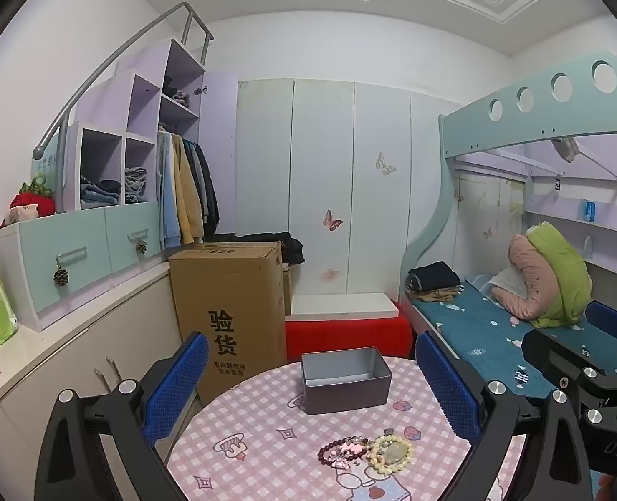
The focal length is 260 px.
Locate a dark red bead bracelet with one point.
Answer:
[341, 446]

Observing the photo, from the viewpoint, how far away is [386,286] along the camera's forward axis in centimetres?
175.3

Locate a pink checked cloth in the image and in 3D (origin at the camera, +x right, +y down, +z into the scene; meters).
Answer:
(251,473), at (-0.080, 0.298, 0.244)

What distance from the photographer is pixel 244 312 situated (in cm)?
99.5

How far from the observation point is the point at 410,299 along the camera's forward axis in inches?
61.24

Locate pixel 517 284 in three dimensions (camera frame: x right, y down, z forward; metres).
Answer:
(1.287, 0.196, 1.199)

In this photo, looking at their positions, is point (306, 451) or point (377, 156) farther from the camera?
point (377, 156)

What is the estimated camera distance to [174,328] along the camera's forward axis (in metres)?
0.998

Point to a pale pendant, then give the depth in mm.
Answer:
[390, 451], 269 mm

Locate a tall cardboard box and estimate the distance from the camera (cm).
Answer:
(228, 311), 99.4 cm

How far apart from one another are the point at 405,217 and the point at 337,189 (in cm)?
49.7

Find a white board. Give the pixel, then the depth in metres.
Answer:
[344, 307], 1.532 metres

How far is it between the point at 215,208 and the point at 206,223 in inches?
4.55

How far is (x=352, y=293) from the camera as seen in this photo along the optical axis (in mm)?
1760

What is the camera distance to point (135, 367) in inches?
26.78

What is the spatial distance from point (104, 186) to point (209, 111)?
3.190 feet

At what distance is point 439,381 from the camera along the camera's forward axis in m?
0.081

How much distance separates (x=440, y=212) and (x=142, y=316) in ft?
5.910

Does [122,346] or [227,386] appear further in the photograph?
[227,386]

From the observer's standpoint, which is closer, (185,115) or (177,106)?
(177,106)

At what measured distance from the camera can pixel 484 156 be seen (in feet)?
4.918

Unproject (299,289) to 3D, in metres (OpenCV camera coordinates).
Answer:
(-0.062, 0.265, 1.753)
